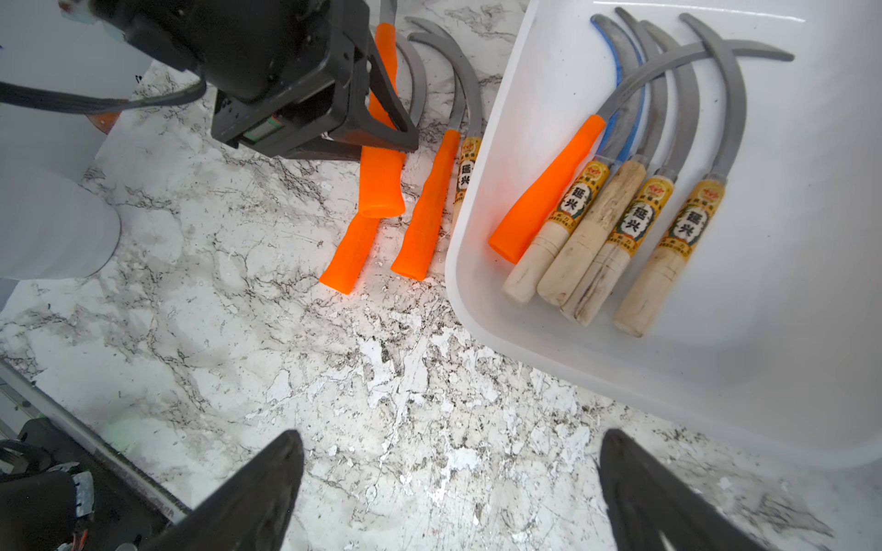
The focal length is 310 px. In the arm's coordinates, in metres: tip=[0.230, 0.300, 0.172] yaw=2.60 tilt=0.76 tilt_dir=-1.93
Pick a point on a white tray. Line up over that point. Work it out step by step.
White tray: at (754, 362)
Spot straight below the gripper: (479, 400)
Offset right in the image ~ 0.198 m
Offset up in the image ~ 0.028 m
Image right, in the arm's axes = (cos(yaw), sin(yaw)) = (cos(2.60), sin(2.60)) = (-0.857, 0.516)
Image up, in the arm's axes = (-sin(yaw), cos(yaw)) = (-0.516, -0.857)
Move = offset right * image right + offset up * image up = 0.198 * (-0.857, 0.516) + 0.028 * (-0.516, -0.857) = (-0.184, 0.078) m
New position = tip + move = (0.230, 0.300) + (-0.184, 0.078) = (0.046, 0.378) m
Distance to move = sqrt((-0.184)**2 + 0.078**2) = 0.200 m
Lined up already (within 0.02 m)? 0.200 >= 0.02, so no
